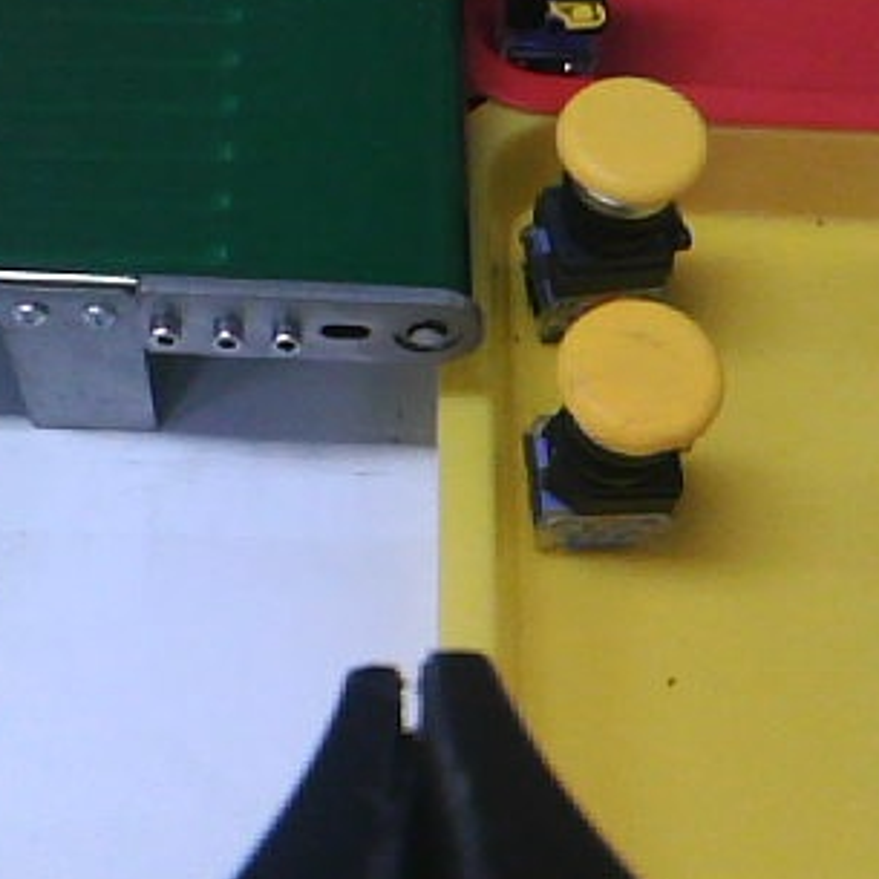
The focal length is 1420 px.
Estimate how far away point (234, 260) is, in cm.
33.0
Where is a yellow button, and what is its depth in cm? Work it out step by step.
Position in the image: (638, 373)
Opposite edges: (560, 378), (721, 378)
Size in the image = 721 - 560 = 161 px
Real size: about 3.6 cm
Distance from the camera = focal length * real size / size in the image = 1420 * 3.6 / 161 = 31.8 cm
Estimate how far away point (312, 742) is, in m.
0.346
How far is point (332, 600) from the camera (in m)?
0.365
